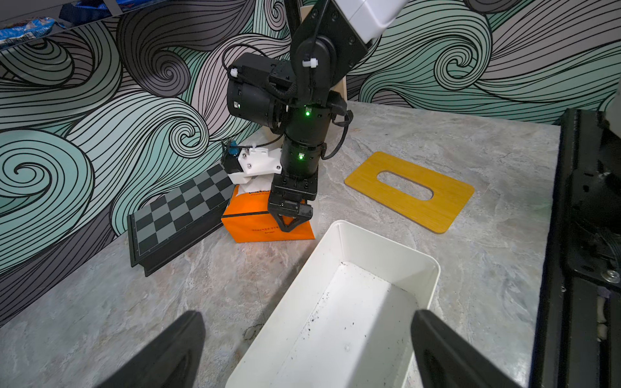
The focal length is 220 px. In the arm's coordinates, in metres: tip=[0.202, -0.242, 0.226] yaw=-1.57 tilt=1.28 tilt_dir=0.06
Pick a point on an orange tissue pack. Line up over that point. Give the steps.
Orange tissue pack: pixel (259, 223)
Going straight down, the gripper lands: below the picture
Offset right in the picture ≈ -0.117 m
Offset up in the picture ≈ 0.207 m
Picture right, in the arm's axes = (cos(yaw), sin(yaw)) = (cos(-1.57), sin(-1.57)) = (0.001, -1.000)
Picture up, in the arm's axes = (-sin(yaw), cos(yaw)) = (1.000, 0.001)
Move = offset right × picture right + offset up × picture up = -0.117 × (0.001, -1.000) + 0.207 × (1.000, 0.001) = (0.207, 0.117) m
New position = tip + move = (0.202, -0.242) + (0.207, 0.117) = (0.409, -0.125) m
Distance to move = √(0.207² + 0.117²) = 0.238 m
Lined up already (within 0.02 m)? 0.238 ≥ 0.02, so no
